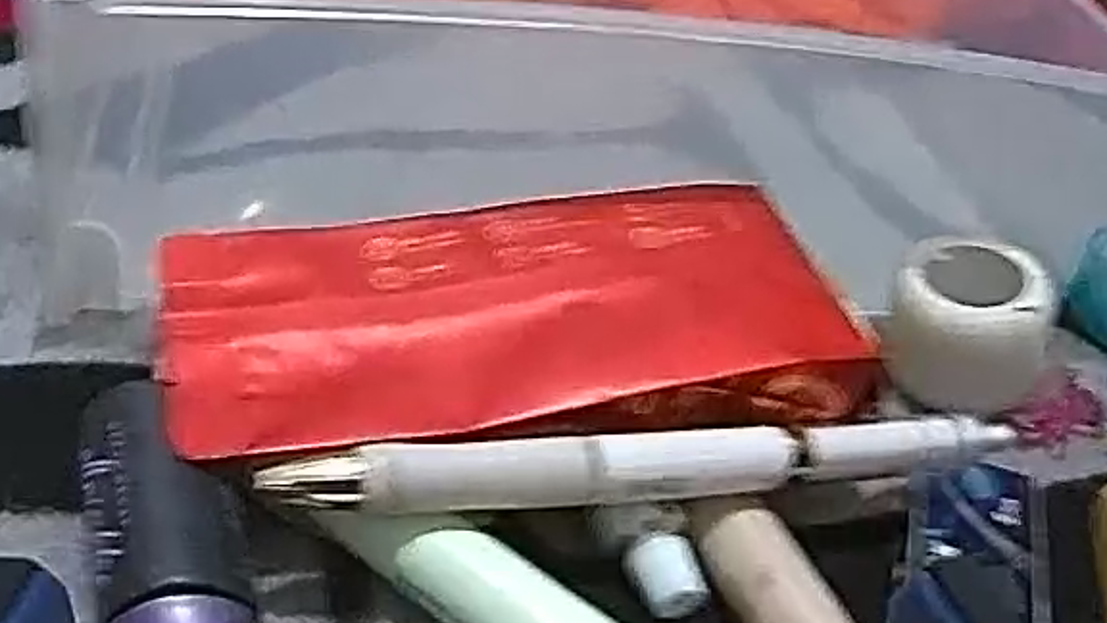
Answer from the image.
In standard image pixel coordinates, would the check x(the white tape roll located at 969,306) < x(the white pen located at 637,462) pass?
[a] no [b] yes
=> a
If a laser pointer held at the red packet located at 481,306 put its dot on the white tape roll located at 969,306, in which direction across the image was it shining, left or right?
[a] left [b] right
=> b
